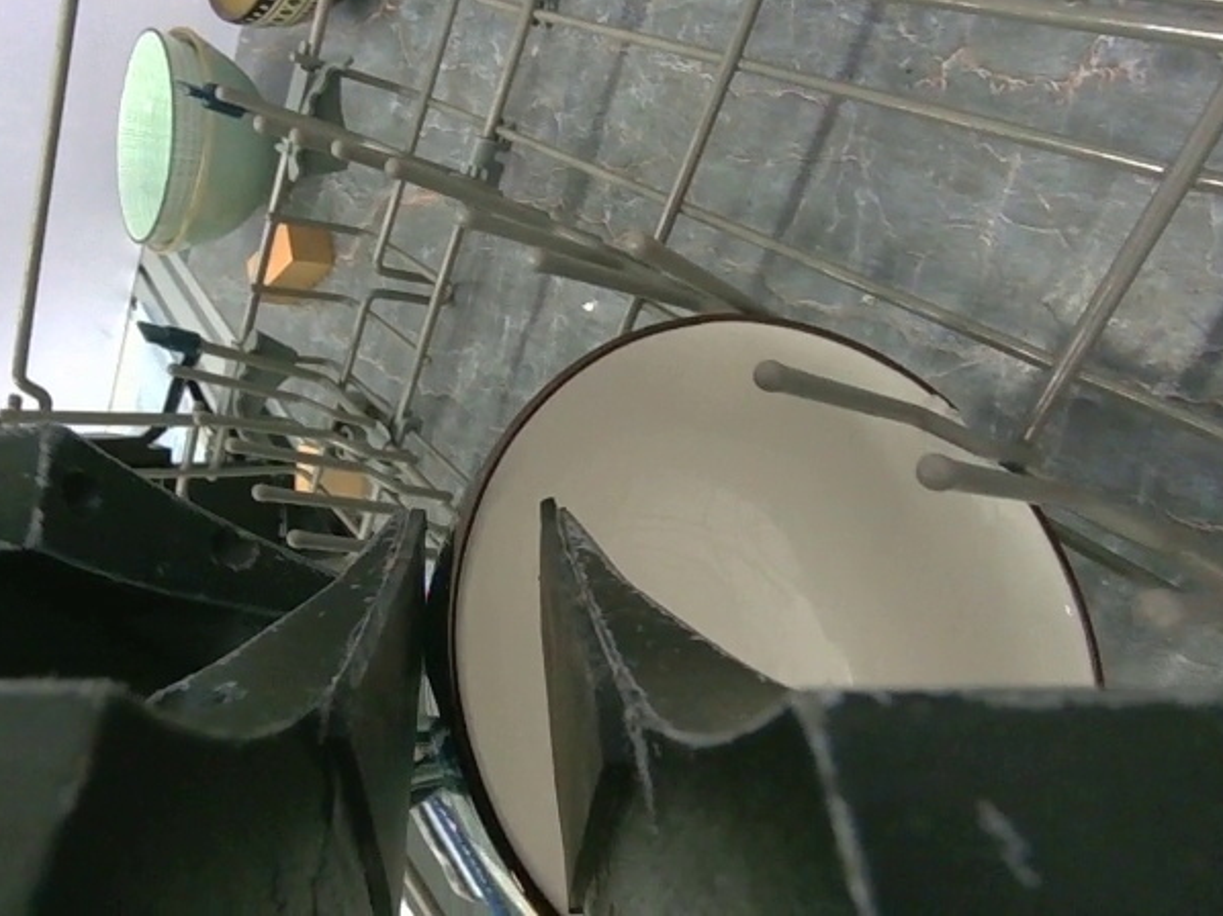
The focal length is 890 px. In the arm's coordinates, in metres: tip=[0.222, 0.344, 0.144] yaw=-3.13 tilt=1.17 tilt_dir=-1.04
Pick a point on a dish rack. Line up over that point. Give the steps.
Dish rack: pixel (1193, 593)
Spot straight below the gripper: (656, 517)
Error right in the picture ~ 0.070 m
Error up in the picture ~ -0.017 m
Picture right, in the arm's axes = (cos(yaw), sin(yaw)) = (cos(-3.13), sin(-3.13)) = (-1.000, -0.012)
Picture up, in the arm's axes = (-sin(yaw), cos(yaw)) = (0.012, -1.000)
Move = error right * picture right + error up * picture up = 0.070 * (-1.000, -0.012) + (-0.017) * (0.012, -1.000) = (-0.070, 0.016) m
New position = tip + move = (0.222, 0.344) + (-0.070, 0.016) = (0.152, 0.360) m
Length of the move = sqrt((-0.070)**2 + 0.016**2) = 0.072 m
Already lined up (within 0.02 m)? 0.072 >= 0.02, so no
